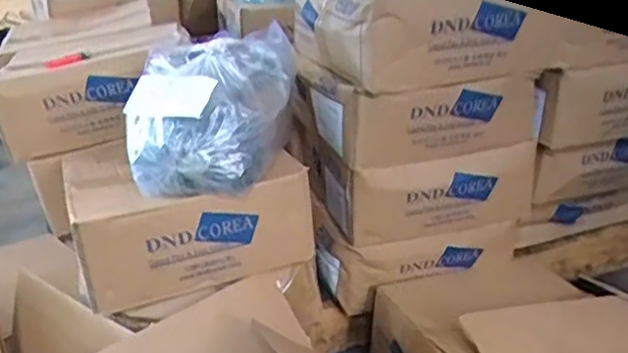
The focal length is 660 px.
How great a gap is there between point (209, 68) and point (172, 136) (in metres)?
0.137

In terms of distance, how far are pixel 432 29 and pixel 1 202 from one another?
5.123 ft

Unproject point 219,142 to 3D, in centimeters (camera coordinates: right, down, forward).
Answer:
(-12.4, -4.4, 86.7)

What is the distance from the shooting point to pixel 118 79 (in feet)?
3.603

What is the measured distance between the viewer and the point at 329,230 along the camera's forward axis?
3.615 feet

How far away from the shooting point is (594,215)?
1.198 metres

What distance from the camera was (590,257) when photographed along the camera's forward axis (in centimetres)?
130.4

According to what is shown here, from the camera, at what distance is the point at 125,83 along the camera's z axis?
3.607ft

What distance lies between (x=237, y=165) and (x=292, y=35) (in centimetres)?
39.1

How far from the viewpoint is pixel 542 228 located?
1.196 meters

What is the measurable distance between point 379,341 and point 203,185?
1.314ft

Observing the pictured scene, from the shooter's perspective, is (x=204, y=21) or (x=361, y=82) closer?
(x=361, y=82)

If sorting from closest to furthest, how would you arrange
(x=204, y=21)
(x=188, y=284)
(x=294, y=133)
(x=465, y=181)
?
(x=188, y=284) < (x=465, y=181) < (x=294, y=133) < (x=204, y=21)

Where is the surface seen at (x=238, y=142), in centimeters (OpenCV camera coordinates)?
(-9.9, -4.5, 87.8)

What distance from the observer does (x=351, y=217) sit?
3.481 ft

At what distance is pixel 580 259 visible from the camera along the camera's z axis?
1310mm

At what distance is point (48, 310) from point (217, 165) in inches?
14.23

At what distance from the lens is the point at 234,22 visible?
1722 mm

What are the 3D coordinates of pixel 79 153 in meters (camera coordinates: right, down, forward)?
(-0.395, -0.039, 1.121)

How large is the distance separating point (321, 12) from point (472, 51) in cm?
24.8

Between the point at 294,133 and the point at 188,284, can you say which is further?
the point at 294,133

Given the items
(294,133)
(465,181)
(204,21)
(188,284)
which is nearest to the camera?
(188,284)

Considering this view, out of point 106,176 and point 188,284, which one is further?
point 106,176
